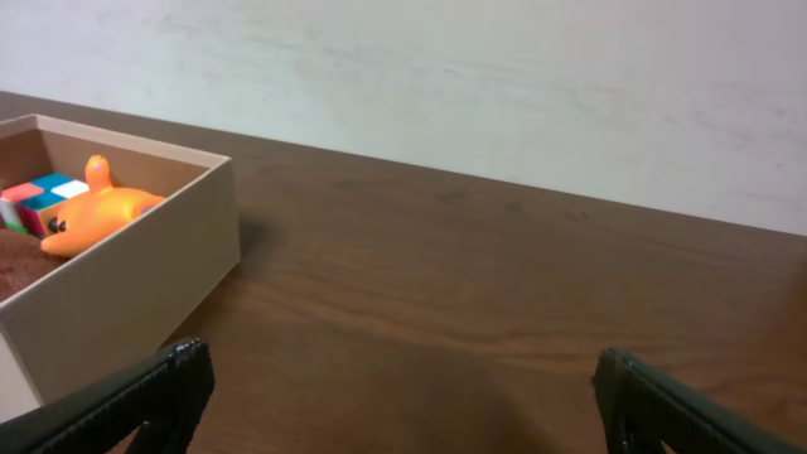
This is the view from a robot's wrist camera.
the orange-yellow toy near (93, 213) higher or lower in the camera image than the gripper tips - Higher
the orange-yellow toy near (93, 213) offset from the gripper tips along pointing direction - 17.4 cm
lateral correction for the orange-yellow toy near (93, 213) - Left
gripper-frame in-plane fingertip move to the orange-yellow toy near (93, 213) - Left by 20.4 cm; down by 3.3 cm
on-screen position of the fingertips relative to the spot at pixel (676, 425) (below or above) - Above
